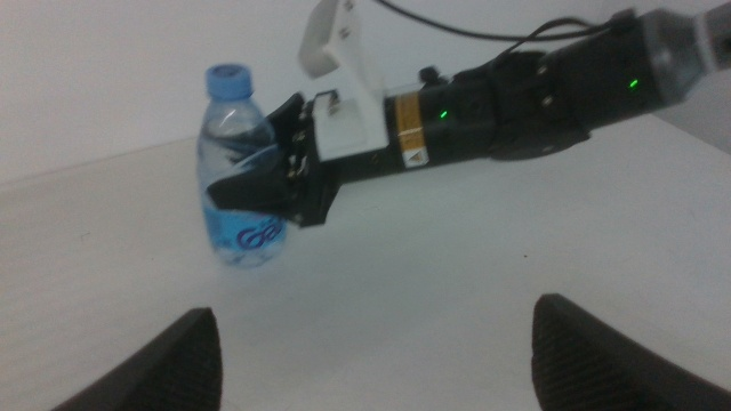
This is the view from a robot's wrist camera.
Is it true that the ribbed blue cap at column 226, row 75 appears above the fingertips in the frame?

yes

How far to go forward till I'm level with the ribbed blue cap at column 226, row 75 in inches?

approx. 10.2 inches

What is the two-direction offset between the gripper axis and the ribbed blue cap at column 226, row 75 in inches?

3.8 inches to the left, 1.1 inches up

